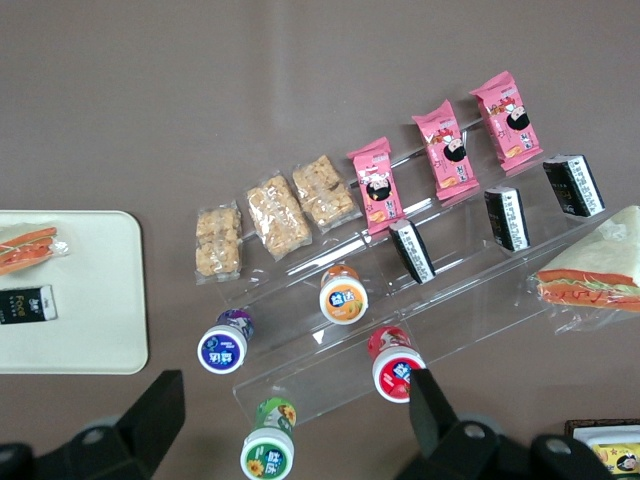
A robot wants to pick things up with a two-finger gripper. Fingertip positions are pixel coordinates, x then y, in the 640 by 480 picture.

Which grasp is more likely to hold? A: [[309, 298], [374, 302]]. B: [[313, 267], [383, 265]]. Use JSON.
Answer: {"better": "A", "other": "slips"}

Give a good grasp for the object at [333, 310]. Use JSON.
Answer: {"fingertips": [[312, 299], [373, 289]]}

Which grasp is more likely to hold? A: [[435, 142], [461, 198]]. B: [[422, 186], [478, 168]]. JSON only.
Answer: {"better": "B", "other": "finger_hits_object"}

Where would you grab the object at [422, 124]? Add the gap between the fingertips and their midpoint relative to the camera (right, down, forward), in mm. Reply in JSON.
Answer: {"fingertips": [[418, 171], [462, 130]], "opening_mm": 84, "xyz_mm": [164, -127, 547]}

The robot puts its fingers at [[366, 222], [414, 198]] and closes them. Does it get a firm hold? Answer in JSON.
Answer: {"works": false, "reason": "misses"}

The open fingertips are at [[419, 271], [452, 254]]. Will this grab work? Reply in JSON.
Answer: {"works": false, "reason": "finger_hits_object"}

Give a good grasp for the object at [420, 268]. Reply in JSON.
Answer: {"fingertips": [[391, 258], [428, 240]]}

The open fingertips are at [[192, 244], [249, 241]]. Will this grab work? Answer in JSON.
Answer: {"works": true}

